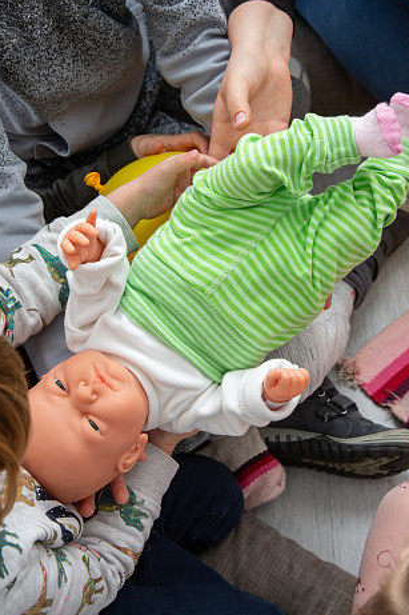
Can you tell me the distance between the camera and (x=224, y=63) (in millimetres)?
1046

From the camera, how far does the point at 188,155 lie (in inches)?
37.8

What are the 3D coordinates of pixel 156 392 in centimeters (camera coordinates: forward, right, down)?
(90, -6, 10)

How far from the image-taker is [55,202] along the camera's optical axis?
1167 mm

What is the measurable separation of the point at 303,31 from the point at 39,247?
0.66 m

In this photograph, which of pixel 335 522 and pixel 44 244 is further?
pixel 335 522

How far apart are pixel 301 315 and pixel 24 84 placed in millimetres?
505

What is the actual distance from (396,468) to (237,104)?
58cm

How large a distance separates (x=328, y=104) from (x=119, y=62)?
0.42 m

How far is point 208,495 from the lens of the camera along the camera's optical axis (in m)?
1.04

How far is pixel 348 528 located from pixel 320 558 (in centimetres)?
8

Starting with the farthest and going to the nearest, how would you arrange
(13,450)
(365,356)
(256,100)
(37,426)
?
(365,356), (256,100), (37,426), (13,450)

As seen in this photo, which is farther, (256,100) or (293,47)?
(293,47)

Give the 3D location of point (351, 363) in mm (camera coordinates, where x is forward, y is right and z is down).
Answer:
(1224, 238, 91)

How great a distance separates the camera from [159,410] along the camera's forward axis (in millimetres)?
911

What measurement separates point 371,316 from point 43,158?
0.59 m

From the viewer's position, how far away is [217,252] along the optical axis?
879mm

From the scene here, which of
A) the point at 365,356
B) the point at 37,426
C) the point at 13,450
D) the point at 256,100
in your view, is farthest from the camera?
the point at 365,356

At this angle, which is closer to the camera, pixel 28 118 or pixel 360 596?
pixel 360 596

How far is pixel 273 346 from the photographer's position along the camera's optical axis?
91cm

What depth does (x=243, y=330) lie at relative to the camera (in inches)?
34.6

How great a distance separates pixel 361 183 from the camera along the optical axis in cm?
82

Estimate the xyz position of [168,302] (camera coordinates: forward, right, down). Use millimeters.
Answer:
(897, -42, -7)
